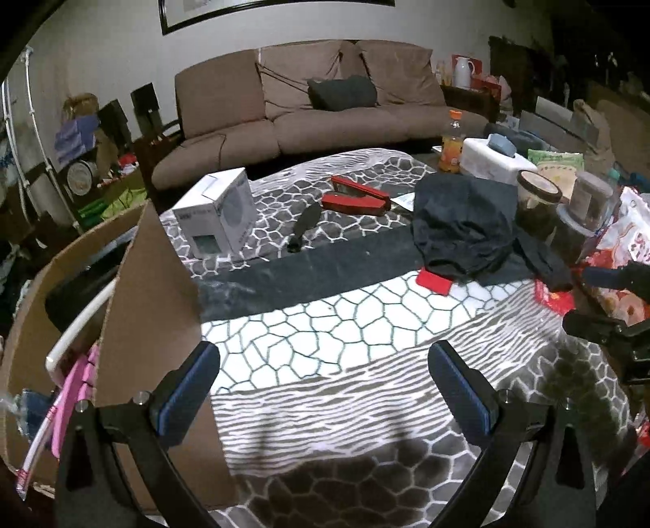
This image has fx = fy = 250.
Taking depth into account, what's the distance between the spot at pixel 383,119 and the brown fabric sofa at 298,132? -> roughly 41.0 centimeters
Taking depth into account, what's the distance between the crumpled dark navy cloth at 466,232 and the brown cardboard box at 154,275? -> roughly 37.2 centimeters
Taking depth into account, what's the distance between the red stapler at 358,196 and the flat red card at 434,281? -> roughly 21.1 centimeters
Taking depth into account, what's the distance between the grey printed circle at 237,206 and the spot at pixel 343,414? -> roughly 31.8 centimeters
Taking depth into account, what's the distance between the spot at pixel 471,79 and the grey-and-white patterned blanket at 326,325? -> roughly 224.9 centimeters
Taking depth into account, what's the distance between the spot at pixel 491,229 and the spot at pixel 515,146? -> roughly 57.3 centimeters
